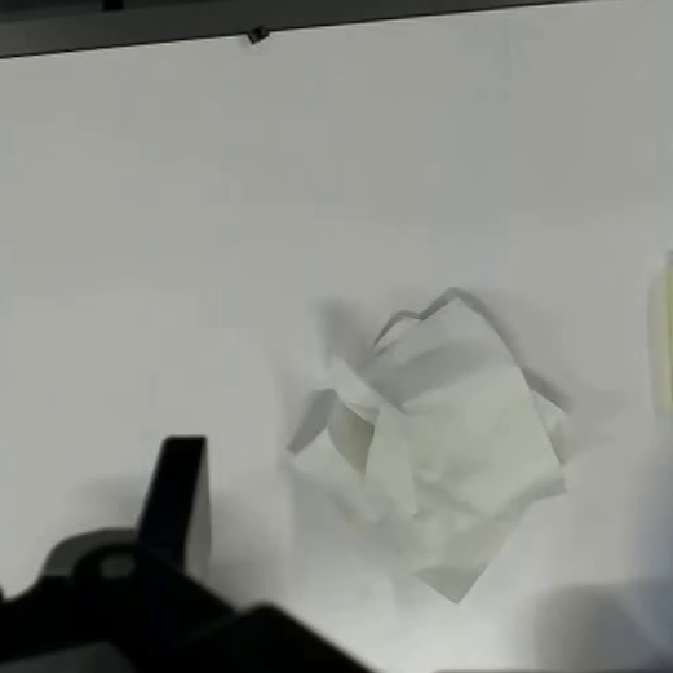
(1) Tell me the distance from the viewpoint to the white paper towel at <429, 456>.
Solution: About 507 millimeters
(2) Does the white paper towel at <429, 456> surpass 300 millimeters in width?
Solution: Nope
